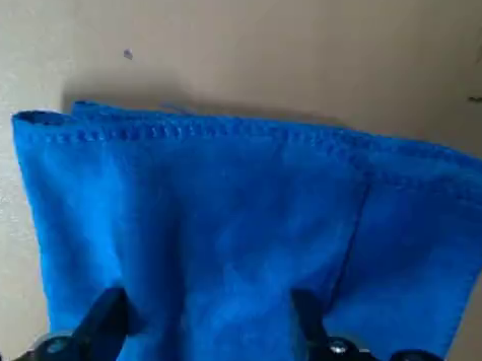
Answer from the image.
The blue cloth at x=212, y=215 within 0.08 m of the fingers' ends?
Yep
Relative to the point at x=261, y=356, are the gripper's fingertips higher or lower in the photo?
Higher
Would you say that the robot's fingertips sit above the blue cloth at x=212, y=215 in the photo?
Nope
